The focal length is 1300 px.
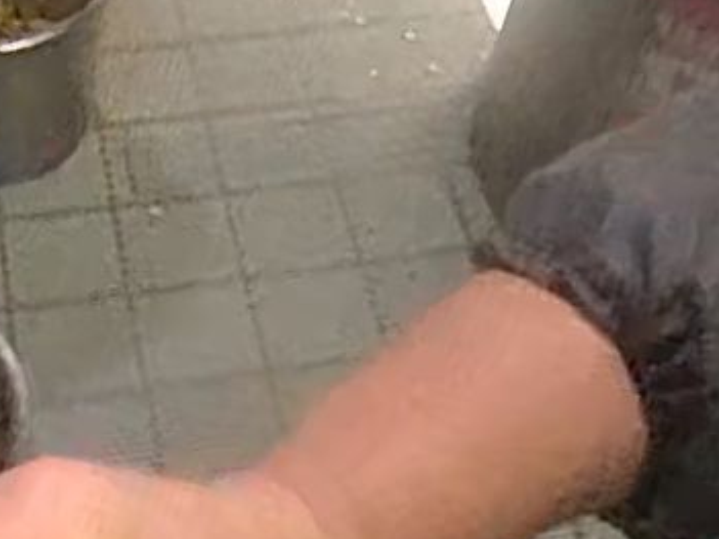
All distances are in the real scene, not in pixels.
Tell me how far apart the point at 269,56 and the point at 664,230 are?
166.4 centimetres

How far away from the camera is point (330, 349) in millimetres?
1644

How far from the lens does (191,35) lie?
192.5 cm

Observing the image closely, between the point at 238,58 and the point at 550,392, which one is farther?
the point at 238,58

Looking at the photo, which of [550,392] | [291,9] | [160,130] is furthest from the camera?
[291,9]

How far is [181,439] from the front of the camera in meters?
1.613

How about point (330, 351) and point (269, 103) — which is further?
point (269, 103)

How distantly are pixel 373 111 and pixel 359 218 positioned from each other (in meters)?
0.199

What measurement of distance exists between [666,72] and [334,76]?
2.360ft

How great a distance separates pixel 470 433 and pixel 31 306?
137.5cm

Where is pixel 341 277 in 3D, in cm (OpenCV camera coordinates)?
(-2.5, 1.0, 172.1)

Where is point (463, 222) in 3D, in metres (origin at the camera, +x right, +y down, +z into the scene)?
(0.138, -0.064, 1.806)

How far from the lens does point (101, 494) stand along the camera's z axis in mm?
267

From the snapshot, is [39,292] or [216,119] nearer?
[39,292]

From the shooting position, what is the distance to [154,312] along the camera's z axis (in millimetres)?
1650

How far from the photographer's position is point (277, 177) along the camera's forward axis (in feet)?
5.961

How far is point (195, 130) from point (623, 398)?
1557 mm

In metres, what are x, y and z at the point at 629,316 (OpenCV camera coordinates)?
(0.065, 0.011, 0.332)

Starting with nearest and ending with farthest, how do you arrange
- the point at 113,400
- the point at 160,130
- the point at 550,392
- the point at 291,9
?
the point at 550,392, the point at 113,400, the point at 160,130, the point at 291,9

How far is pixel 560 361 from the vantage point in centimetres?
33.1

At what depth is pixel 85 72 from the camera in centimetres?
182.3

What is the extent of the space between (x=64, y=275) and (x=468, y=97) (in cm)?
64.2

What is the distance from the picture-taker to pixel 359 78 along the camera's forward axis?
194.7 cm
